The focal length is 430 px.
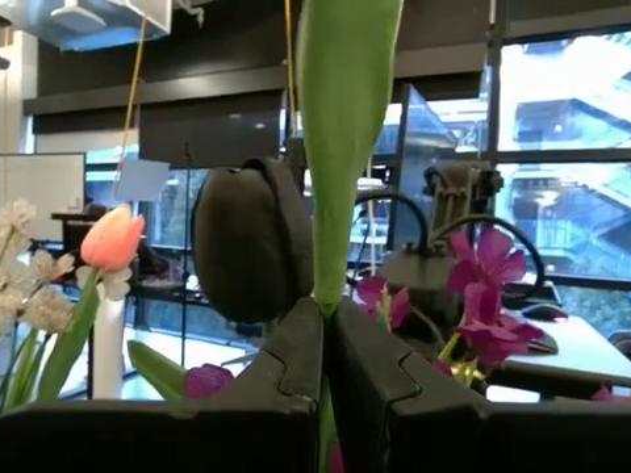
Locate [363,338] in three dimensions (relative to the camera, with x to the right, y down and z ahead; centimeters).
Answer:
(0.9, 1.9, 7.9)

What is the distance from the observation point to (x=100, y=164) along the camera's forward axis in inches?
158.00

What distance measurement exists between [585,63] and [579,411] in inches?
143.56

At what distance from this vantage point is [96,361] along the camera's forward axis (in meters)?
2.085

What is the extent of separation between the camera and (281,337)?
7.8 cm

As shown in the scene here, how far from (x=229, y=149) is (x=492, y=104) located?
207.8cm

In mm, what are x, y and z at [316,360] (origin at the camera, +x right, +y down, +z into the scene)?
(0, 20, 70)

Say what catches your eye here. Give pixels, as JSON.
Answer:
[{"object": "green stem", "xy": [339, 143]}]

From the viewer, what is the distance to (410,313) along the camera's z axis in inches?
11.95

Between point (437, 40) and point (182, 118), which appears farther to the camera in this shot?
point (182, 118)

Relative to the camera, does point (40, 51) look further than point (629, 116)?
Yes

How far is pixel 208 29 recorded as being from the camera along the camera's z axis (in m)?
3.598

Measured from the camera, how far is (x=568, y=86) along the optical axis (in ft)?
9.953

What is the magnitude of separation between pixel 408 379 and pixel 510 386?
37.31 inches

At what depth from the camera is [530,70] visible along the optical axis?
3103 mm

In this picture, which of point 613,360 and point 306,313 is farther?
point 613,360

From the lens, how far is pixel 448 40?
123.40 inches

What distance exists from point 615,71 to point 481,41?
2.859 ft
